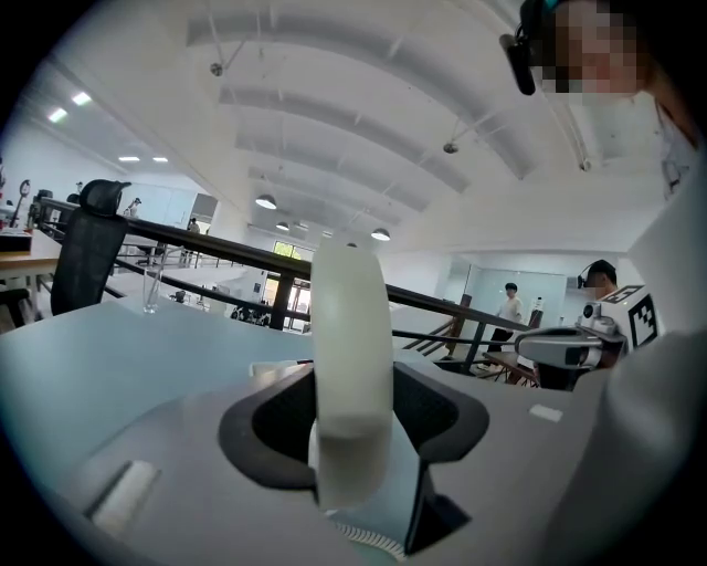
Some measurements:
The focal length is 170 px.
Let me know the depth of point (315, 148). Answer in a sentence. Answer: Looking through the camera, point (315, 148) is about 11.1 ft away.
When you look at this photo, can you tell me which of the two, point (434, 138) or point (482, 283), is positioned farther away from the camera that took it? Answer in a sentence. Answer: Measured from the camera, the farther of point (434, 138) and point (482, 283) is point (482, 283).
Answer this for the image: point (497, 243) closer to the camera than point (261, 152)? Answer: yep
So how far is point (482, 283) from point (261, 152)? Answer in a sentence. Answer: Between point (482, 283) and point (261, 152), the distance is 24.0 ft.
For this image, determine the depth of point (446, 232). Answer in a sentence. Answer: Point (446, 232) lies at roughly 12.9 ft from the camera.
Depth reading at point (292, 158)? Answer in a sentence. Answer: Along the camera's viewing axis, point (292, 158) is 12.3 ft out.
I want to know how far point (315, 148) is from point (434, 138). Answer in a sentence. Answer: Measured point to point, point (315, 148) and point (434, 138) are 8.9 ft apart.
Distance, point (446, 232) to point (497, 243)? Answer in a sentence. Answer: Point (446, 232) and point (497, 243) sit about 4.9 ft from each other.
